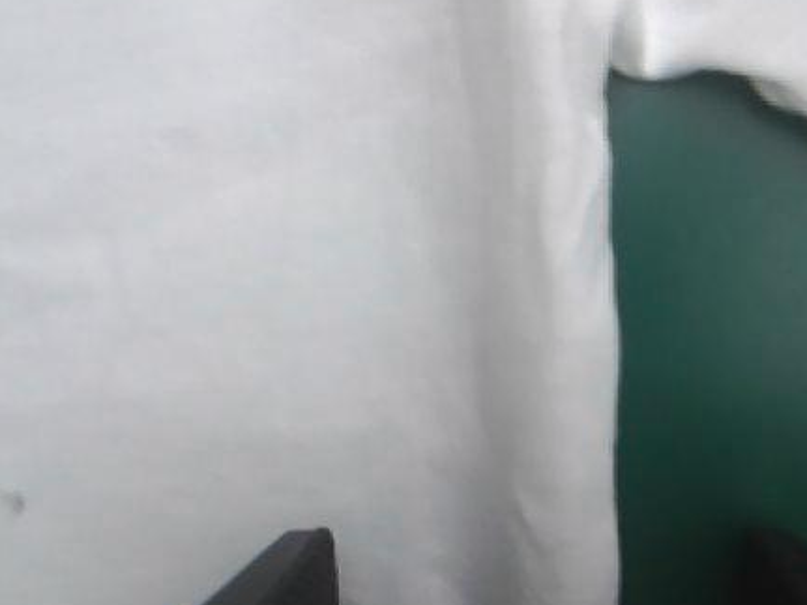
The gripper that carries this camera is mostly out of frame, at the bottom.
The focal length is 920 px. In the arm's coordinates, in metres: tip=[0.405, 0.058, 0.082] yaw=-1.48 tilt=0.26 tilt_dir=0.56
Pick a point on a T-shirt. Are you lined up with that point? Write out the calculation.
T-shirt: at (266, 235)
Going straight down, the gripper lands at: (531, 589)
Error right in the image ≈ -0.036 m
Error up in the image ≈ 0.045 m
Image right, in the arm's axes = (cos(yaw), sin(yaw)) = (cos(-1.48), sin(-1.48)) = (0.091, -0.996)
Image up, in the arm's axes = (-sin(yaw), cos(yaw)) = (0.996, 0.091)
Move = error right × image right + error up × image up = -0.036 × (0.091, -0.996) + 0.045 × (0.996, 0.091) = (0.042, 0.040) m
Target = tip + move = (0.405, 0.058) + (0.042, 0.040) = (0.447, 0.098) m
Distance to move = √(0.042² + 0.040²) = 0.058 m
Lined up (within 0.02 m)? 0.058 ≥ 0.02, so no
